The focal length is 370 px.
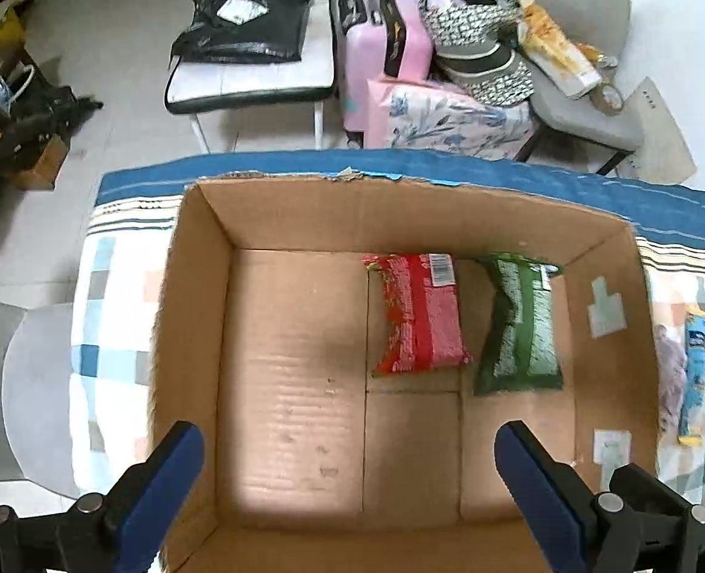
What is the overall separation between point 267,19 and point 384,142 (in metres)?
0.525

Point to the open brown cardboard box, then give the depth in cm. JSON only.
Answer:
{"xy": [190, 329], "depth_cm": 24.6}

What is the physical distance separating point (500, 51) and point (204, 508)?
1140 mm

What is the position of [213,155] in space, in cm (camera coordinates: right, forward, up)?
(-15.4, 37.7, 14.8)

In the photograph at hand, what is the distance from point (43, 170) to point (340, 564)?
1.796 meters

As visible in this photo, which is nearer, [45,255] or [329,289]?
[329,289]

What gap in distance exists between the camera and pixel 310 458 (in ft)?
0.937

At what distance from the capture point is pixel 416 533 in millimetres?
261

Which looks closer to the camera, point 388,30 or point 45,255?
point 388,30

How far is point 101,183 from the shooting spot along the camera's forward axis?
1.241 feet

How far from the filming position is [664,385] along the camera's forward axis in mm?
295

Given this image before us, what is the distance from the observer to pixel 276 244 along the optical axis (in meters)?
0.328

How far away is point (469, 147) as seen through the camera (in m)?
1.112

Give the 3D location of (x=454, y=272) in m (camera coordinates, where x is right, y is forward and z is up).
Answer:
(0.095, 0.340, 0.014)

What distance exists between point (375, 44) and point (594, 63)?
769mm

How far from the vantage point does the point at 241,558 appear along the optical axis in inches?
7.96

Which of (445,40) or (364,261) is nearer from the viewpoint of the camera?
(364,261)

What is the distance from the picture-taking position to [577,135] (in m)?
0.896
